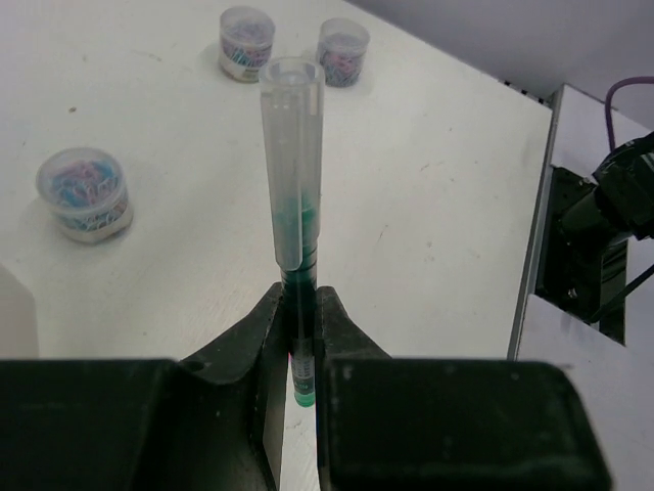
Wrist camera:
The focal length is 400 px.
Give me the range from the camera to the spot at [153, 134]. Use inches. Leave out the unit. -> 15.6
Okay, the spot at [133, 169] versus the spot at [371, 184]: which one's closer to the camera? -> spot at [133, 169]
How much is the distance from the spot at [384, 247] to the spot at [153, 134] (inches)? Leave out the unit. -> 10.1
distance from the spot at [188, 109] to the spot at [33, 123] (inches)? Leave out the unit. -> 5.6
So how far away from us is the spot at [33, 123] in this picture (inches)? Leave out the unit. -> 14.5
